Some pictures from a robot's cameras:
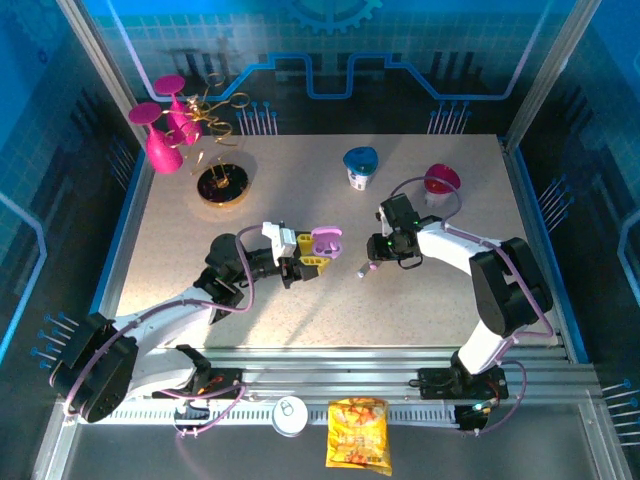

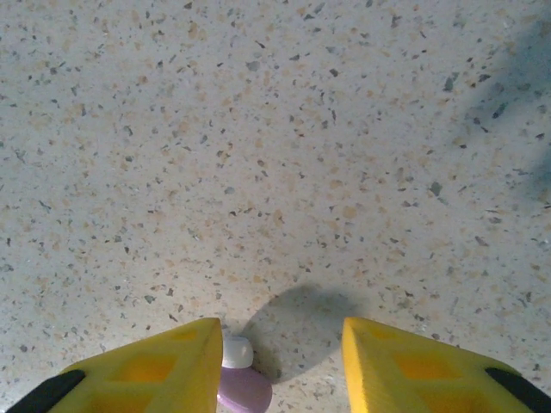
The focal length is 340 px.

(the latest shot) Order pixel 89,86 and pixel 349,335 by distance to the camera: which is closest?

Should be pixel 349,335.

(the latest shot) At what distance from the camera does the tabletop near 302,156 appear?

Roughly 11.2 cm.

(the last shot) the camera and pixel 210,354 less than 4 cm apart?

No.

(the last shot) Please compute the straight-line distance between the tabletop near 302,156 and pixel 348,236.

My estimate is 3.1 cm.

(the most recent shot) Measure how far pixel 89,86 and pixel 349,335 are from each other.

Roughly 12.9 cm in a straight line.

